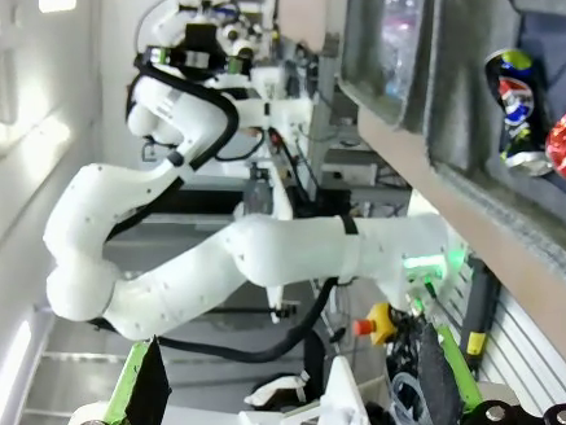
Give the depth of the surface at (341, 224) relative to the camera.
33.1 inches
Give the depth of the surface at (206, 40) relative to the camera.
26.9 inches
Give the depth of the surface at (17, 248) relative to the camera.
119.3 inches
